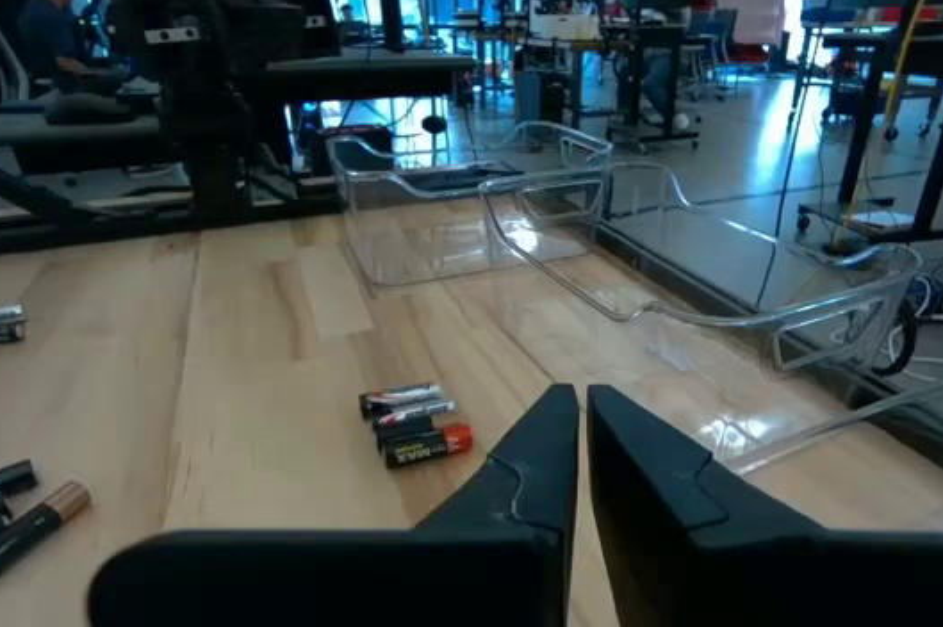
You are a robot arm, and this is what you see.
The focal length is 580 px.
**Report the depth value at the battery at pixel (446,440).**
The depth is 319 millimeters.

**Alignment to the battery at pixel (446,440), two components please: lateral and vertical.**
That's 51 millimeters to the left and 124 millimeters down.

